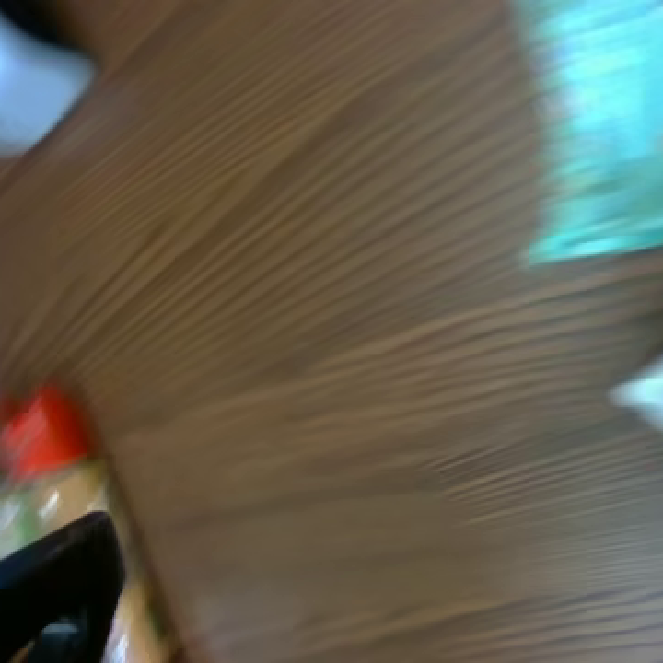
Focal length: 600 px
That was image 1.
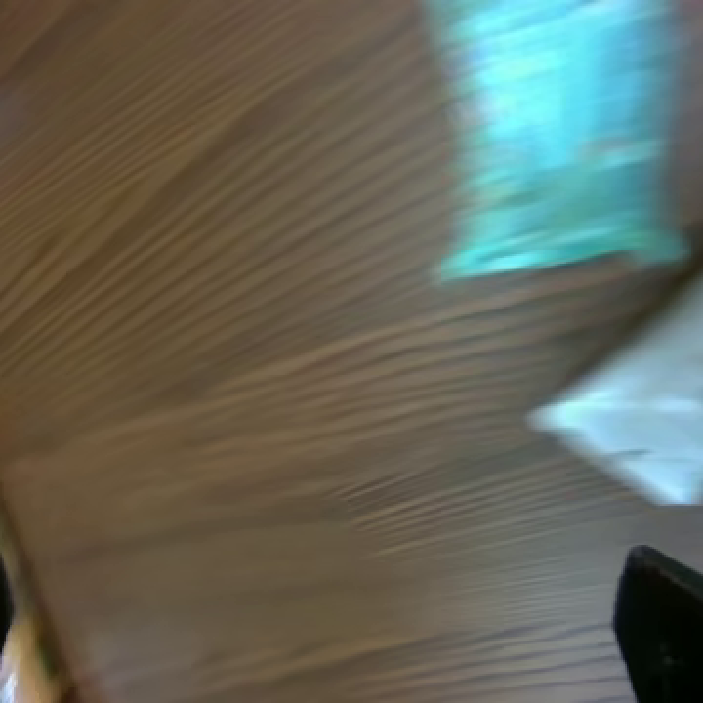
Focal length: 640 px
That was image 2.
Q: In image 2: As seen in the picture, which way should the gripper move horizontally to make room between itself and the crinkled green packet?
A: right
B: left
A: B
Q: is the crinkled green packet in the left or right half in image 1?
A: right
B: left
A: A
